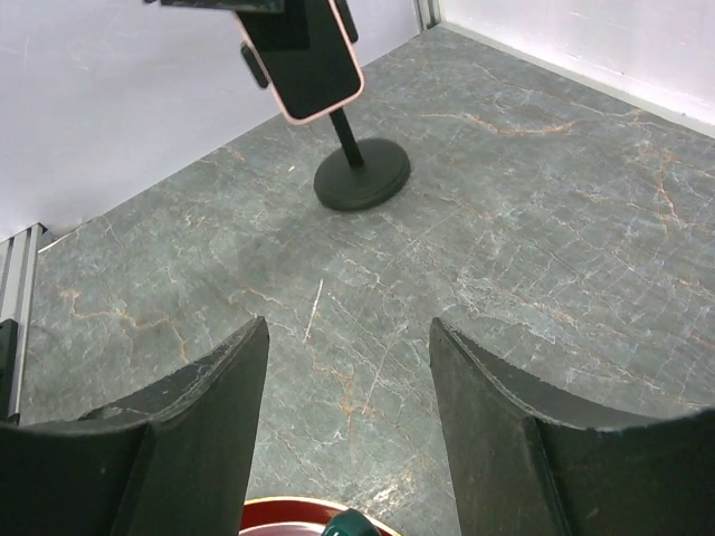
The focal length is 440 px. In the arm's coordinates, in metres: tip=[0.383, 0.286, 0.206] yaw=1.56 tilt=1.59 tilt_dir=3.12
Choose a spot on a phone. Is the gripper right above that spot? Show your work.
Phone: pixel (304, 57)
Where the gripper would land: (427, 483)
Offset right in the image ≈ -0.042 m
Offset up in the image ≈ 0.281 m
Image right, in the arm's axes = (cos(yaw), sin(yaw)) = (cos(1.56), sin(1.56)) = (0.011, 1.000)
Image up, in the arm's axes = (-sin(yaw), cos(yaw)) = (-1.000, 0.011)
Move = offset right · image right + offset up · image up = -0.042 · (0.011, 1.000) + 0.281 · (-1.000, 0.011) = (-0.281, -0.039) m
Target = tip + move = (0.383, 0.286) + (-0.281, -0.039) = (0.102, 0.247) m
Length of the move = √((-0.281)² + (-0.039)²) = 0.284 m
Lined up (within 0.02 m)? 0.284 ≥ 0.02, so no
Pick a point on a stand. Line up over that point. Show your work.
Stand: pixel (360, 172)
Where the gripper would land: (427, 483)
Offset right in the image ≈ -0.033 m
Offset up in the image ≈ 0.322 m
Image right, in the arm's axes = (cos(yaw), sin(yaw)) = (cos(1.56), sin(1.56)) = (0.011, 1.000)
Image up, in the arm's axes = (-sin(yaw), cos(yaw)) = (-1.000, 0.011)
Move = offset right · image right + offset up · image up = -0.033 · (0.011, 1.000) + 0.322 · (-1.000, 0.011) = (-0.322, -0.029) m
Target = tip + move = (0.383, 0.286) + (-0.322, -0.029) = (0.061, 0.257) m
Length of the move = √((-0.322)² + (-0.029)²) = 0.323 m
Already lined up (within 0.02 m)? 0.323 ≥ 0.02, so no
